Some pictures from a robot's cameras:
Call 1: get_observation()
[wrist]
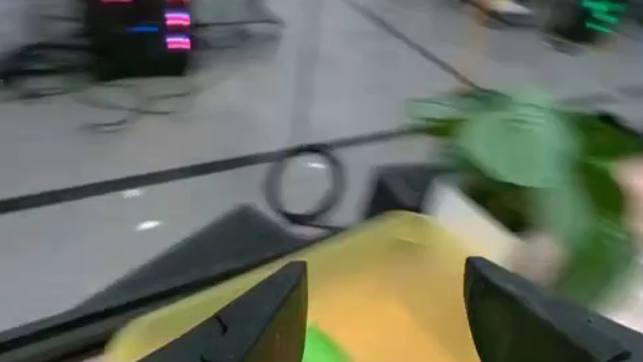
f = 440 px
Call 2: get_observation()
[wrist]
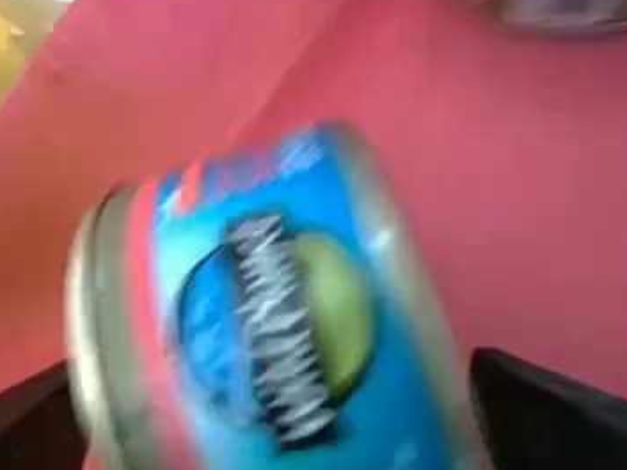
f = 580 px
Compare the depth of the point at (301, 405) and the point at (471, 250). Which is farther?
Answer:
point at (471, 250)
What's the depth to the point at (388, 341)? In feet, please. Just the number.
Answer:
0.3
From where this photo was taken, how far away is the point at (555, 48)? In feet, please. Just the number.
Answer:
0.5
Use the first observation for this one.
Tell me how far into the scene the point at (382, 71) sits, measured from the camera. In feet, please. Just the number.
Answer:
9.0
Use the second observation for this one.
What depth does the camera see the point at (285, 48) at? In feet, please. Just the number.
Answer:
0.6
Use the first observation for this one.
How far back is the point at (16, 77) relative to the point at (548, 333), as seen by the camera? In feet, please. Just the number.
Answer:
6.4
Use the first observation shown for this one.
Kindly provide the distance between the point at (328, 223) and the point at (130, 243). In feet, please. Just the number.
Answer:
2.2
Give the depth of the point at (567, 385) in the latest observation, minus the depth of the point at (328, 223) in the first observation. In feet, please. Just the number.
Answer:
-4.9
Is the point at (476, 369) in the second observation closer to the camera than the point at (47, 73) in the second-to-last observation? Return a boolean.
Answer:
true
